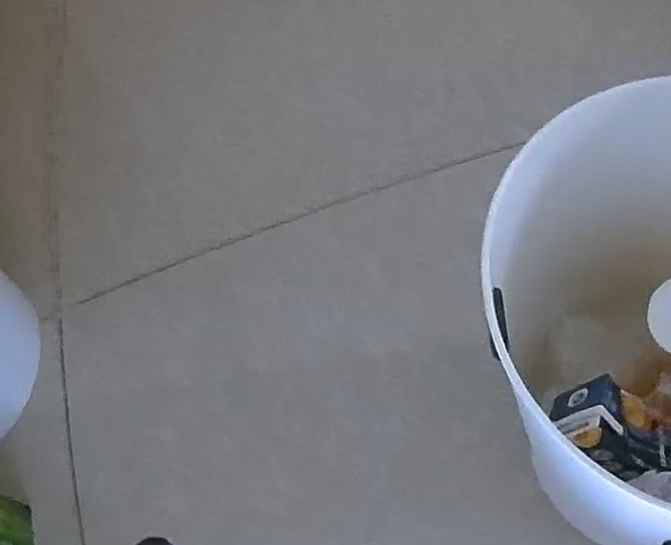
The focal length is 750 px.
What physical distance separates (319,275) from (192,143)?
0.23m

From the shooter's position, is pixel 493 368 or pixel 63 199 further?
pixel 63 199

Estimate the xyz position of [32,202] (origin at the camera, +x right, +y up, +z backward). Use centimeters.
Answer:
(-34.6, 8.7, -82.1)

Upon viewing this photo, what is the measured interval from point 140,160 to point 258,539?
430mm

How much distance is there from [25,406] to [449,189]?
44.8 cm

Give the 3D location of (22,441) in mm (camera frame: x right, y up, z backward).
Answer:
(-302, -151, -673)

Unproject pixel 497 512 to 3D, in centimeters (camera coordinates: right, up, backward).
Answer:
(11.9, -17.7, -54.2)

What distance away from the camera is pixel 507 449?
564 millimetres

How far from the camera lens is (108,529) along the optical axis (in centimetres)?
60.9

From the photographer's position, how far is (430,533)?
54.7 cm

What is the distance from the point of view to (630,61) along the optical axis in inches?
28.55

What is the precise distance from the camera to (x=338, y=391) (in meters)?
0.62

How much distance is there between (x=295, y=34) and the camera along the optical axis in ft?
2.78

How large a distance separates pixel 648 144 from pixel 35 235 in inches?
25.37

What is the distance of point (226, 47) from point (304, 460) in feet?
1.65

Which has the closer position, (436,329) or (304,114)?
(436,329)

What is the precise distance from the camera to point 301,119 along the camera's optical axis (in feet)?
2.55

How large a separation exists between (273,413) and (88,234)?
30.1cm

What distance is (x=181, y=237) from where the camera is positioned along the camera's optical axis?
73.9 centimetres

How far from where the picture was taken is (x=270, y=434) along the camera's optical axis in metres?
0.62
